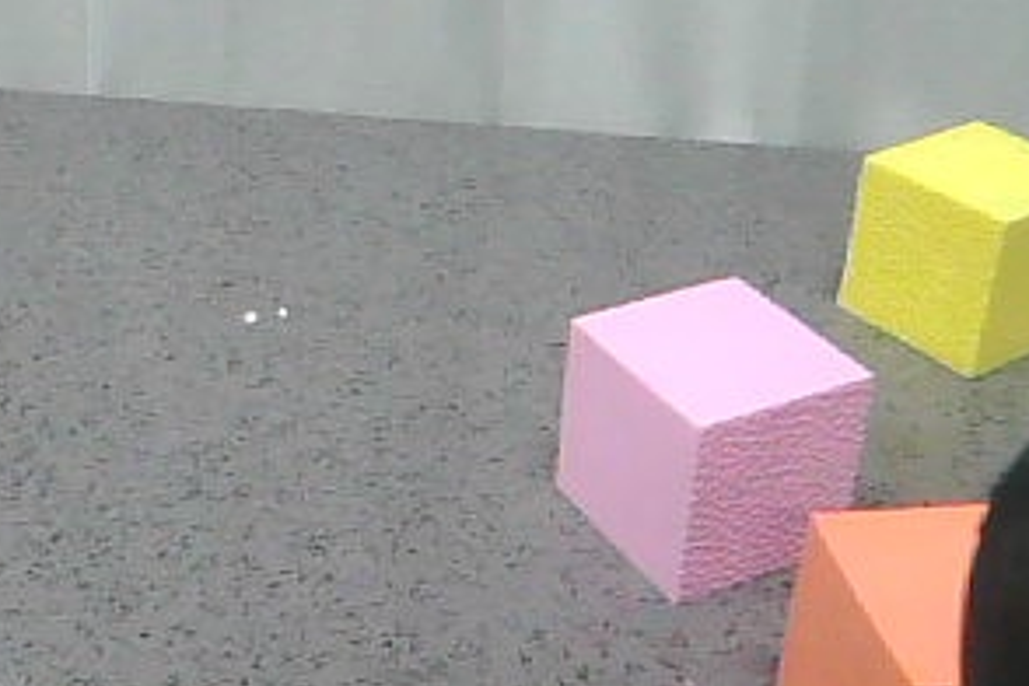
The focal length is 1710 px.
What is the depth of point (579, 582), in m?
0.481
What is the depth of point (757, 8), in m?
0.725
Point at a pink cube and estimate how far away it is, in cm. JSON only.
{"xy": [715, 414], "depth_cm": 44.9}
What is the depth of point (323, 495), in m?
0.514
